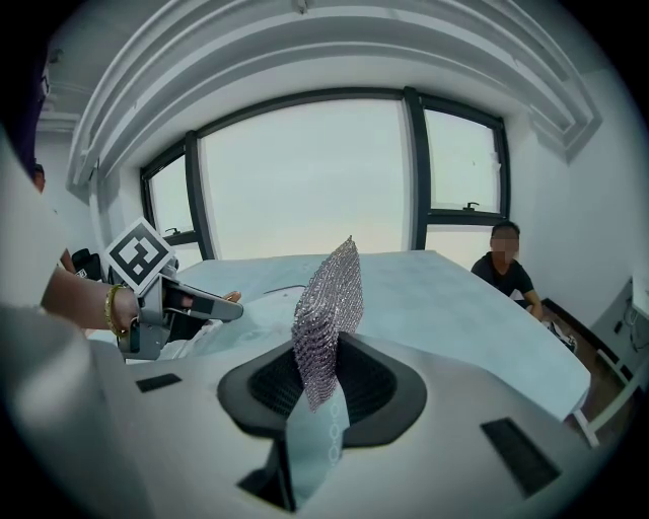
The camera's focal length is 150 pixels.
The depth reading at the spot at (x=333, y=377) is 9 centimeters.
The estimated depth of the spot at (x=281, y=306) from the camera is 38 centimeters.
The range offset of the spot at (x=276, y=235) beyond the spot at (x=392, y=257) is 48 centimeters.
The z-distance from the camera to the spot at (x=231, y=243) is 119 centimeters.
